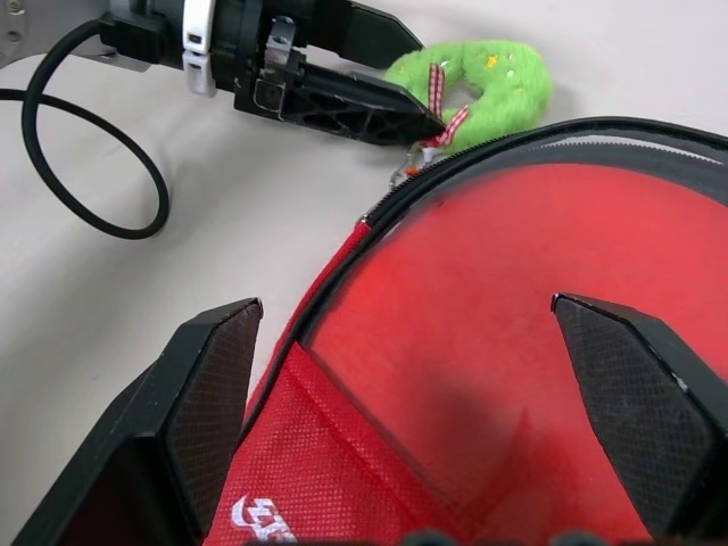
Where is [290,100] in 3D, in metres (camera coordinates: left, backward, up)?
(0.032, -0.211, 0.081)

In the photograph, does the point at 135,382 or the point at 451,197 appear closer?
the point at 135,382

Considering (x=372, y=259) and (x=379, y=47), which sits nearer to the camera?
(x=372, y=259)

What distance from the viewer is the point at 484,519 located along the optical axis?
0.411 ft

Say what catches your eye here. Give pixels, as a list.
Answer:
- black cable (69,170)

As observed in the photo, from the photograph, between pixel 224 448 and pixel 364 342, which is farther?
pixel 364 342

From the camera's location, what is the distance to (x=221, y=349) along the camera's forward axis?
0.260 ft

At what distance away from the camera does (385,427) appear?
0.473 ft

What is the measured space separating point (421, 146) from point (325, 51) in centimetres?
11.2

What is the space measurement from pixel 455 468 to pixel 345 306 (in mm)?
67

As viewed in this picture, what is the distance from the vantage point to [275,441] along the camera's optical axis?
14.5 cm

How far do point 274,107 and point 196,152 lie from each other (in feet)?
0.240

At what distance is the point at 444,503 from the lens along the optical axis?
0.129 m

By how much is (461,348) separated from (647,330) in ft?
0.258

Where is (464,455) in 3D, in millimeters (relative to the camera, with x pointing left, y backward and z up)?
(-32, -136, -55)

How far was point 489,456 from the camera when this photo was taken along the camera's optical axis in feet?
0.439

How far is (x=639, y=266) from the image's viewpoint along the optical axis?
0.149 metres

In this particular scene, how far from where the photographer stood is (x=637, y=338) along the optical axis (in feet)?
0.246
